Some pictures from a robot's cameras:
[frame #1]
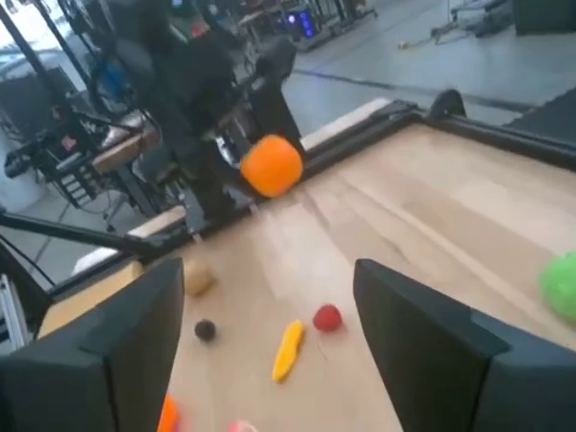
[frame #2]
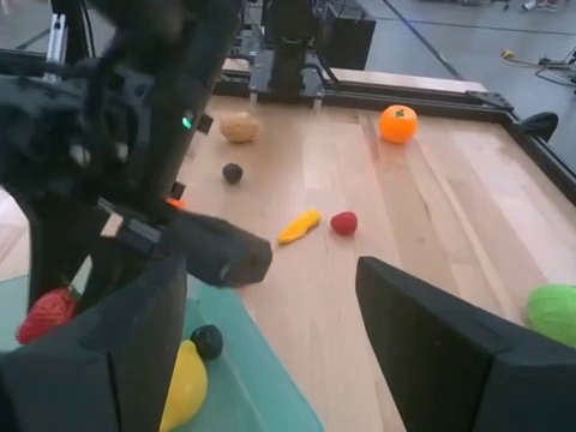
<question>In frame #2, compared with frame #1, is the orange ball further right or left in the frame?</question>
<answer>right</answer>
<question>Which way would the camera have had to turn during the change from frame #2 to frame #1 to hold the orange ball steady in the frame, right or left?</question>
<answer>left</answer>
